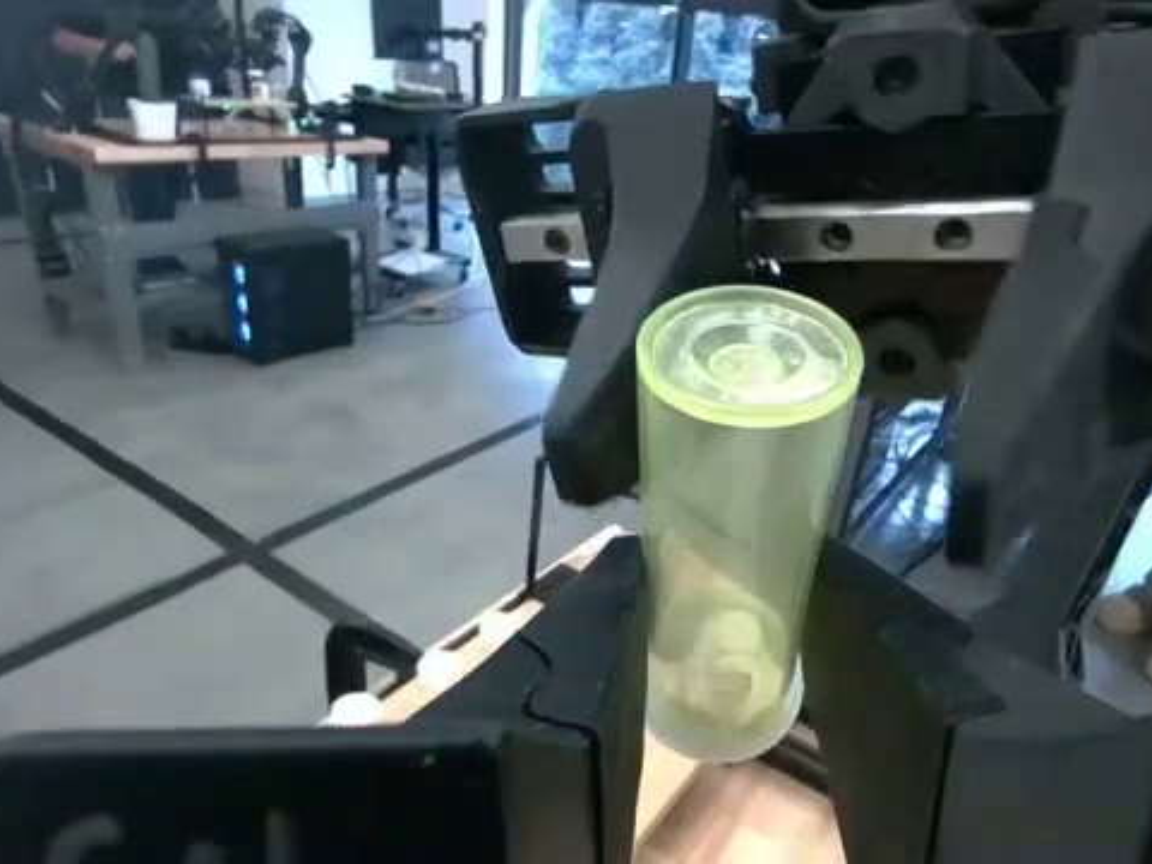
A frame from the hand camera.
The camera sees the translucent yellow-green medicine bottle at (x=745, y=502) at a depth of 8.2 centimeters.
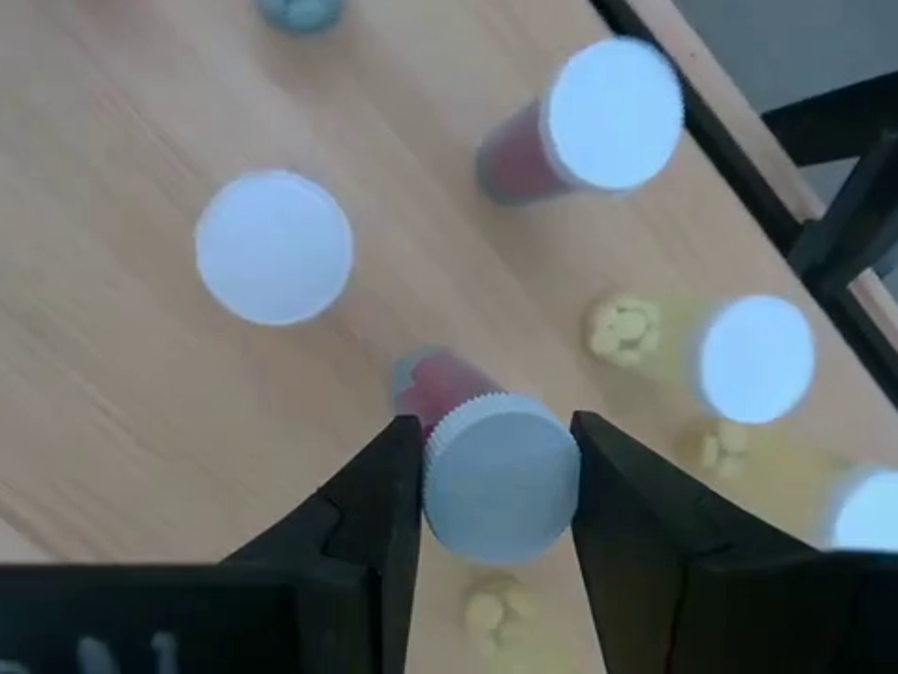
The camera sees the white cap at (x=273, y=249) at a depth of 10.3 centimeters.
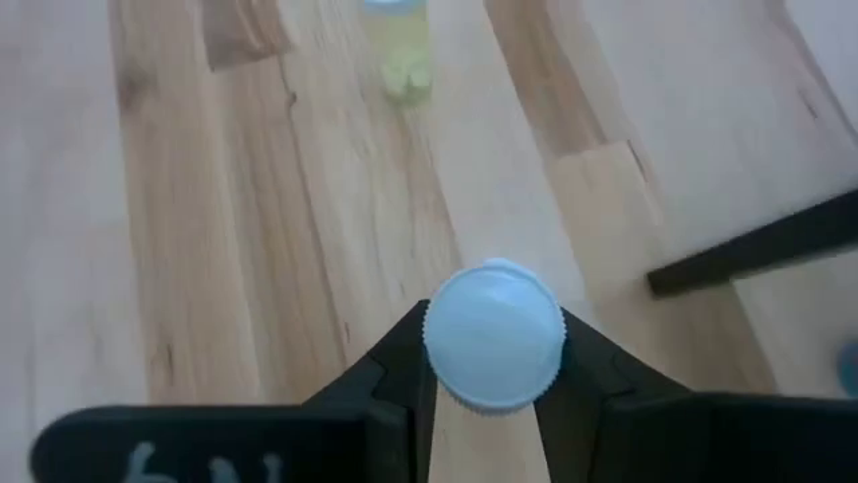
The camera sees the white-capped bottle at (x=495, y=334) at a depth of 8.2 centimeters.
